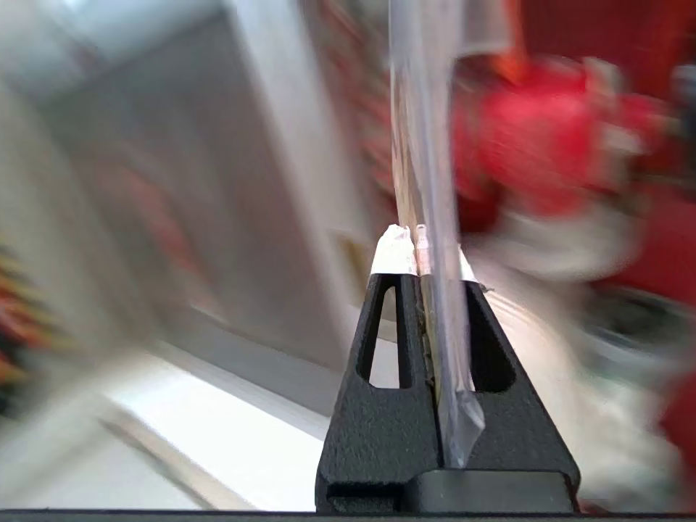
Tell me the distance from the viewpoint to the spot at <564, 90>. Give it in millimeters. Approx. 319 millimeters.
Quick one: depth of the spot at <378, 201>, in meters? Approx. 0.475 meters.
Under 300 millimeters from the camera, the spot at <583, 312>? No.
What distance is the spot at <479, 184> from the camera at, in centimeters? Approx. 37.1 centimeters.
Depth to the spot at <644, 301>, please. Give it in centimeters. Approx. 43.9 centimeters.
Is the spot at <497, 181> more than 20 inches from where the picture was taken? No.
